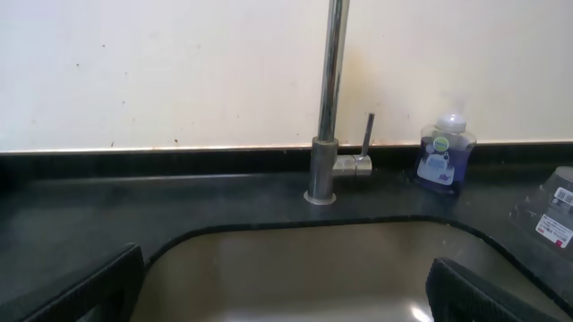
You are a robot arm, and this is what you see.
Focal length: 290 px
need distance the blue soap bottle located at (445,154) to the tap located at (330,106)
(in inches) About 8.3 in.
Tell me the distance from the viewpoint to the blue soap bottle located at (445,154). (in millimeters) Around 451 mm.
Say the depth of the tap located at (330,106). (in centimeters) Roughly 37.8 cm.
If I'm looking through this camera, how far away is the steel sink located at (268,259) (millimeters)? 407 mm, roughly.
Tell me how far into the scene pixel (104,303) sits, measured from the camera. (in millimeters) 77 mm, roughly.
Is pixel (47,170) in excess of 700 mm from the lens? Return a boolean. False
